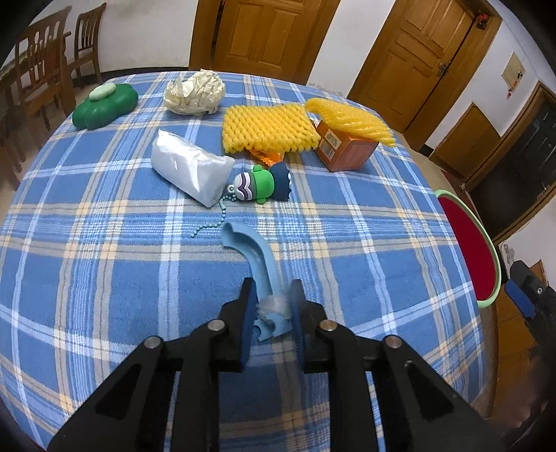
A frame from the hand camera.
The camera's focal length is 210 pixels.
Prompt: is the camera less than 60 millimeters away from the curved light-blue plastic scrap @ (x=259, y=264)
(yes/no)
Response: no

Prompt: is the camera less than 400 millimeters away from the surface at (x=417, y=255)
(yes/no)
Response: yes

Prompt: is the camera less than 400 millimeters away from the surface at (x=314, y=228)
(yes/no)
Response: yes

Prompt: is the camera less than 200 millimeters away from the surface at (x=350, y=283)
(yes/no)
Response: yes

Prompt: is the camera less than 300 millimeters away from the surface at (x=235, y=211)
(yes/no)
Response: yes

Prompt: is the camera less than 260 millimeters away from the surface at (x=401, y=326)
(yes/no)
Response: yes

